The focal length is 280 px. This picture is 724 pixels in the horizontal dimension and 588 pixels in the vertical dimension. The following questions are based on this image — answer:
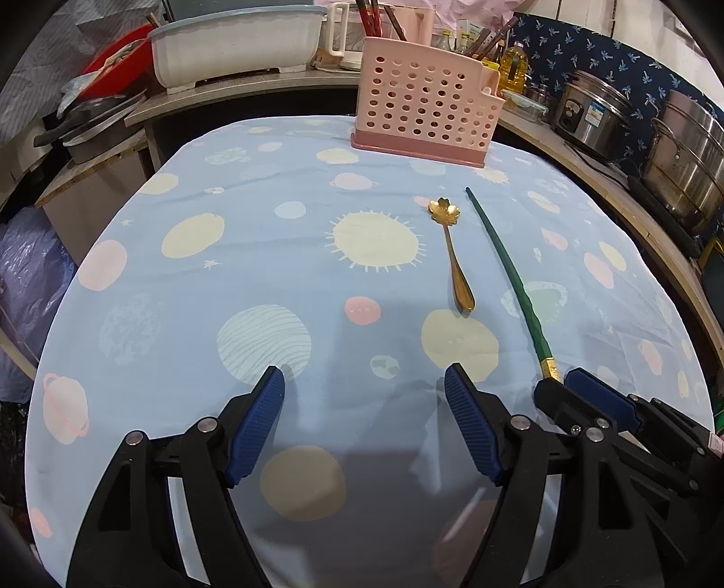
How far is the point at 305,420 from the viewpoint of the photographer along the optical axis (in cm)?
11.0

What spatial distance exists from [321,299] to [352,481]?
9.5 cm

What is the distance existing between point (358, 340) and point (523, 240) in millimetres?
184

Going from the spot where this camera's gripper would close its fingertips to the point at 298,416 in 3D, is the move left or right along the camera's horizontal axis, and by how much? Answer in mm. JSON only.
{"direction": "left", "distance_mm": 27}

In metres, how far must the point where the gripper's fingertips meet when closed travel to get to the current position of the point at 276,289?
0.066

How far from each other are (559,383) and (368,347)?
102 mm

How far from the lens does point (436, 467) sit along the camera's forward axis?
101 mm

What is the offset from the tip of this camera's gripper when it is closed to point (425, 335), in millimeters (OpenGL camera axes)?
(34, 13, -15)

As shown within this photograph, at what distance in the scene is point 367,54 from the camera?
0.220 meters

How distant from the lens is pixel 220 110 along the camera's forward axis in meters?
0.412

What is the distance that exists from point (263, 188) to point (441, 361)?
20.1cm

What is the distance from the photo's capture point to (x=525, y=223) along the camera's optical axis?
9.54 inches

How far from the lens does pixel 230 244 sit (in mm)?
173

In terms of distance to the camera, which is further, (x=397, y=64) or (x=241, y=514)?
(x=397, y=64)

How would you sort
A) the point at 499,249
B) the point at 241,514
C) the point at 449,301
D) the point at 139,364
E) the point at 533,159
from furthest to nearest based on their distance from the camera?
the point at 533,159, the point at 499,249, the point at 449,301, the point at 139,364, the point at 241,514

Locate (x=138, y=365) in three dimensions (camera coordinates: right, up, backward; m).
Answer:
(-0.119, -0.038, -0.109)

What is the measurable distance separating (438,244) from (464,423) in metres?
0.136

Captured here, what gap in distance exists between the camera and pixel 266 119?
380mm

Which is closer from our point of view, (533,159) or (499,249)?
(499,249)

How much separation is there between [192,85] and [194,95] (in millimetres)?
130

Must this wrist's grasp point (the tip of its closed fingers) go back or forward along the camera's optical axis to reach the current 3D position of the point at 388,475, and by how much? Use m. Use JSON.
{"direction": "back", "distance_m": 0.033}

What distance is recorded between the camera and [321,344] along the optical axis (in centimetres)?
13.5

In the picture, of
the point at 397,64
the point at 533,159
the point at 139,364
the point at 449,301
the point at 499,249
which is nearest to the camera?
the point at 139,364

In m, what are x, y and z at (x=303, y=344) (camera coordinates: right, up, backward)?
(-0.029, -0.025, -0.134)

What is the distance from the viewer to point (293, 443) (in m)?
0.102

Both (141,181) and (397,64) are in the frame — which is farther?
(141,181)

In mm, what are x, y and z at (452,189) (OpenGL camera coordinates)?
(92, 107, -262)
